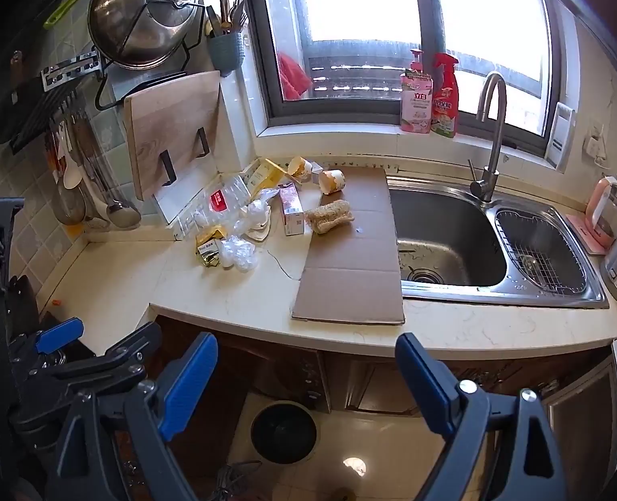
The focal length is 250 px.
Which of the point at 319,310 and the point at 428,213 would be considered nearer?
the point at 319,310

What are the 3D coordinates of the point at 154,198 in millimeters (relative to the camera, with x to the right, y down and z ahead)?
(-353, -125, 478)

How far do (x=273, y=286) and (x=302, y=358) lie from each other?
0.439 ft

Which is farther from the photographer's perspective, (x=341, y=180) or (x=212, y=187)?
(x=212, y=187)

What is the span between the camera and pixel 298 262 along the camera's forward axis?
17.38 inches

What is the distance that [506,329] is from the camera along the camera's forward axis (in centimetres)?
28.3

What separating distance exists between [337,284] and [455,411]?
0.32 m

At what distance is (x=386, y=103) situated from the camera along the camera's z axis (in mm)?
676

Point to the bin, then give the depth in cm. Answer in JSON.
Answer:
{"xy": [283, 432], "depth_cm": 78.4}

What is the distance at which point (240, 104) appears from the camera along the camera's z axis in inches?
24.24

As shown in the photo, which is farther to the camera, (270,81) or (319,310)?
(270,81)

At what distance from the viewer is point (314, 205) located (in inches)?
22.56

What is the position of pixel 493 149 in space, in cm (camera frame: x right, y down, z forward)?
(46.6, -26.4, 45.4)

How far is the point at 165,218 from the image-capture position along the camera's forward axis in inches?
20.45

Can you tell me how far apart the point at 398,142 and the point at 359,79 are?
27.2 centimetres

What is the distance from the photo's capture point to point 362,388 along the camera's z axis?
532mm

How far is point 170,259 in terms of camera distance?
0.49 metres

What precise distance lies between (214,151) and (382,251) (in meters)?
0.56
